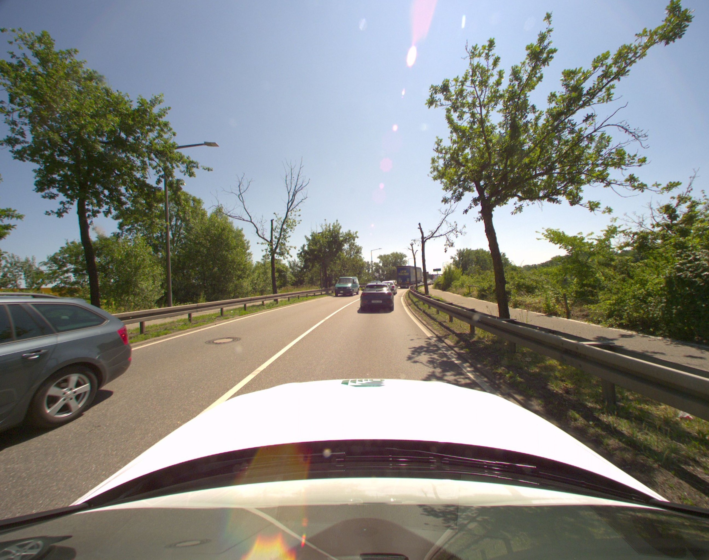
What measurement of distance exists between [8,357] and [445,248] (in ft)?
59.1

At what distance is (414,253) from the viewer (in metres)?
29.6

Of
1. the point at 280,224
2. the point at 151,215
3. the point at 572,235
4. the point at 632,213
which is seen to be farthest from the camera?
the point at 280,224

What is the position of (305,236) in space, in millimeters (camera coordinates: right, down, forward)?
(-6061, -4749, 30098)

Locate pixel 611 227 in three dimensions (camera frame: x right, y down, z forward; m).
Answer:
(8.99, -1.79, 9.47)

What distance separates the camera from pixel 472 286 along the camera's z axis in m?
18.9

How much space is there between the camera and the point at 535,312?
977cm

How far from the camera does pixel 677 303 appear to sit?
209 inches

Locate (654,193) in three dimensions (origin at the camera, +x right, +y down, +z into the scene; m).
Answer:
(5.29, -1.50, 4.76)

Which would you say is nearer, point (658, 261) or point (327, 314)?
point (658, 261)

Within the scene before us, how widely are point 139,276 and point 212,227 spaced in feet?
18.7

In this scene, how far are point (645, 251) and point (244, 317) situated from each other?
1330cm

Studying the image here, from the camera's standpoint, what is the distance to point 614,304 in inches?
277

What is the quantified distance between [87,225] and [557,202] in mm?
12663

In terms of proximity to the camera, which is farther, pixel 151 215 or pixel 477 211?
pixel 151 215

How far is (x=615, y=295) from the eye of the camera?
22.4 ft

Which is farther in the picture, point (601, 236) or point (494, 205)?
point (601, 236)

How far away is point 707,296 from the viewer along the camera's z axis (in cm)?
482

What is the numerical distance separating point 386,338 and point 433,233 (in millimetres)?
11729

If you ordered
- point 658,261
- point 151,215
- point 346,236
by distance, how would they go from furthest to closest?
point 346,236
point 151,215
point 658,261

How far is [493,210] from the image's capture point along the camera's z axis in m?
7.33

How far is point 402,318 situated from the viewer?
10865 millimetres

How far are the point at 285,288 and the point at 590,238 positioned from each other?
31278 mm
